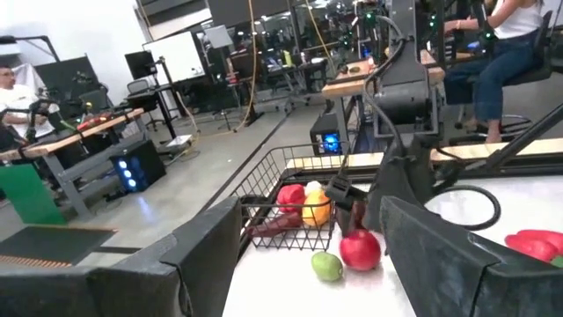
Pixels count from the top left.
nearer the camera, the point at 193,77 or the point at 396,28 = The point at 396,28
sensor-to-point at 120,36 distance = 16 feet
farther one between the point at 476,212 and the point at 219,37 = The point at 219,37
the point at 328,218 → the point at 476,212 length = 1 foot
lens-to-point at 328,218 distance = 2 feet
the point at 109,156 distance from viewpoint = 10 feet
